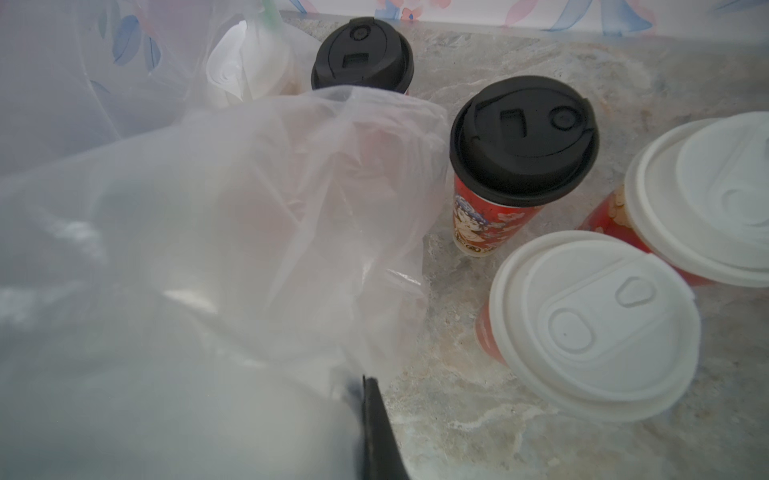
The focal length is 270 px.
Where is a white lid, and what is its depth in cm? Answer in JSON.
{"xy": [594, 311], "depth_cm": 13.2}
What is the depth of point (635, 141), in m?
0.337
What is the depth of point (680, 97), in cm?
34.5
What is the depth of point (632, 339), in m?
0.125
